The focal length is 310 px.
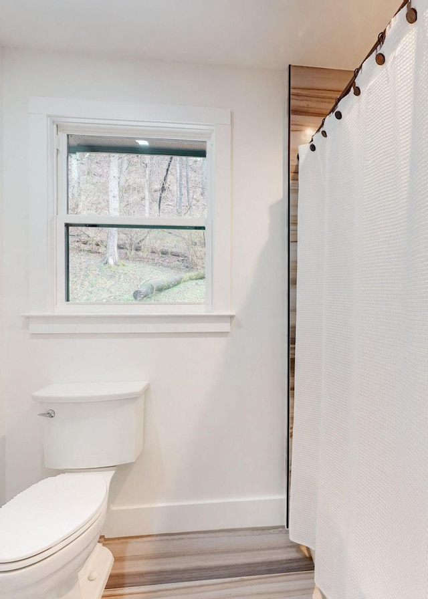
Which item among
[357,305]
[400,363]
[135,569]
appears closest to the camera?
[400,363]

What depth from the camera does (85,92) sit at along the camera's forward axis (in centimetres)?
154

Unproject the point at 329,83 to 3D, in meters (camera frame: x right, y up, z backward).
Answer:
(0.59, 1.11, -1.62)

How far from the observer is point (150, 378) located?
1599mm

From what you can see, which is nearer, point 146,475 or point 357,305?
point 357,305

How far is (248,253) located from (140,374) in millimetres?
832

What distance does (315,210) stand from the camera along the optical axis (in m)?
1.30

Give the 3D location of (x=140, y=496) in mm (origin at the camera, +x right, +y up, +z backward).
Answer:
(-371, -989, -1579)

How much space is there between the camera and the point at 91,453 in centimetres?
138

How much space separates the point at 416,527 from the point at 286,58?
1889mm

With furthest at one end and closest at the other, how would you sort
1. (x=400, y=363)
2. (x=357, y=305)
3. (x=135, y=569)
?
(x=135, y=569)
(x=357, y=305)
(x=400, y=363)

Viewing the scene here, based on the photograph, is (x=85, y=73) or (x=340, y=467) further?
(x=85, y=73)

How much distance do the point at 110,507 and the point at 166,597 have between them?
1.55 ft

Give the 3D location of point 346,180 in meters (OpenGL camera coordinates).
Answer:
(0.43, 0.39, -1.03)

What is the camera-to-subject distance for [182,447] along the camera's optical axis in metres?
1.61

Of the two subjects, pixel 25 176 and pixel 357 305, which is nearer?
pixel 357 305

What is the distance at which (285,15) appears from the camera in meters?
1.30

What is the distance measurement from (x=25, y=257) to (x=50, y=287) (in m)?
0.19

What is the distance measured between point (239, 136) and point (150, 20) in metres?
0.60

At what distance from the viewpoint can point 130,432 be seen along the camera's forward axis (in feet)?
4.68

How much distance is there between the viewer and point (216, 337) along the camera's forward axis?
1.63m

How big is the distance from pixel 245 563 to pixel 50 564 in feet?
2.94

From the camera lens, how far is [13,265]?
1.53m
